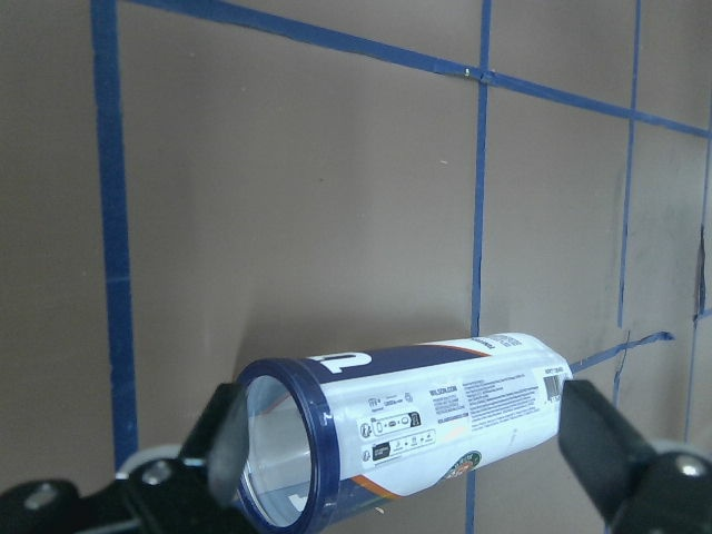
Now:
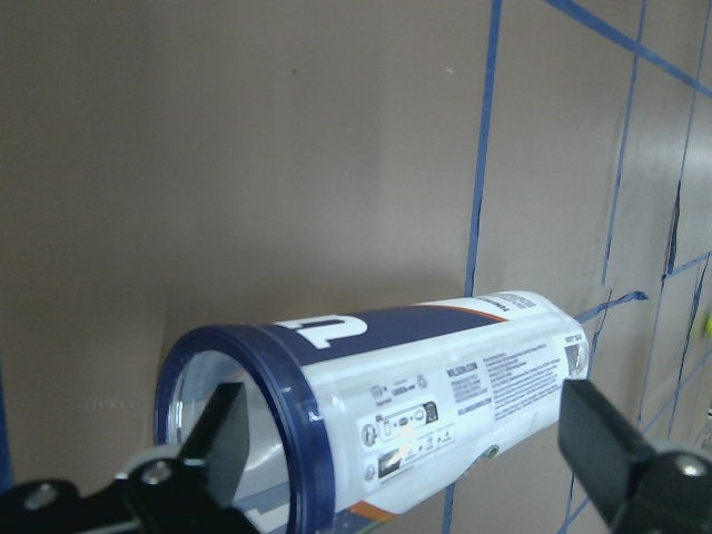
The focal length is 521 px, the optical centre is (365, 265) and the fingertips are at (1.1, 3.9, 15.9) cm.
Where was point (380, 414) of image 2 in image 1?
[374, 417]
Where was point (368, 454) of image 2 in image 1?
[364, 443]
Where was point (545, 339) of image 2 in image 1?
[524, 371]
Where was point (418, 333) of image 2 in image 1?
[409, 364]
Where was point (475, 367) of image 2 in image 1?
[455, 389]
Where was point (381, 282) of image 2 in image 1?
[393, 324]
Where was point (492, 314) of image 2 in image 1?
[478, 351]
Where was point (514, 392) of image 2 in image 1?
[491, 410]
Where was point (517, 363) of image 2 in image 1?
[494, 388]
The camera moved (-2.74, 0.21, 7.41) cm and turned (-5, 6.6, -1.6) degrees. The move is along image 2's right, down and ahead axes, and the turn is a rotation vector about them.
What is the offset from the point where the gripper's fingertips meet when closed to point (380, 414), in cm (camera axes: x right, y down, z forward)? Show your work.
Same point in image 1: (374, 417)
Lens distortion: small
With the camera's turn undone = (374, 417) rotated by (5, -6.6, 1.6) degrees = (311, 369)
Parallax in x = 311 - 380 = -69 px
Pixels from centre = 311 - 365 = -54 px
Depth = (focal length * move right - pixels from centre * move ahead) / parallax = (521 * (-2.74) - (-54) * 7.41) / (-69) = (-1427.54 - (-400.14)) / (-69) = -1027.4 / (-69) = 14.9 cm
Right of the camera = (x - centre x) * depth / focal length = (380 - 365) * 14.9 / 521 = 0.4 cm
Down from the camera = (y - centre y) * depth / focal length = (414 - 265) * 14.9 / 521 = 4.3 cm
From the fingertips = (right, down, depth) - fingertips = (0.4, 4.3, 14.9) - (1.1, 3.9, 15.9) = (-0.7, 0.4, -1.0) cm
Would closing now pinch that exact spot? yes
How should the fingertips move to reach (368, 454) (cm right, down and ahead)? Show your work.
Same point in image 1: (364, 443)
Lens distortion: small
With the camera's turn undone = (364, 443) rotated by (5, -6.6, 1.6) degrees = (300, 394)
Parallax in x = 300 - 368 = -68 px
Pixels from centre = 300 - 365 = -65 px
Depth = (focal length * move right - pixels from centre * move ahead) / parallax = (521 * (-2.74) - (-65) * 7.41) / (-68) = (-1427.54 - (-481.65)) / (-68) = -945.89 / (-68) = 13.9 cm
Right of the camera = (x - centre x) * depth / focal length = (368 - 365) * 13.9 / 521 = 0.1 cm
Down from the camera = (y - centre y) * depth / focal length = (454 - 265) * 13.9 / 521 = 5.0 cm
From the fingertips = (right, down, depth) - fingertips = (0.1, 5.0, 13.9) - (1.1, 3.9, 15.9) = (-1.0, 1.1, -2.0) cm
Would closing now pinch that exact spot? yes
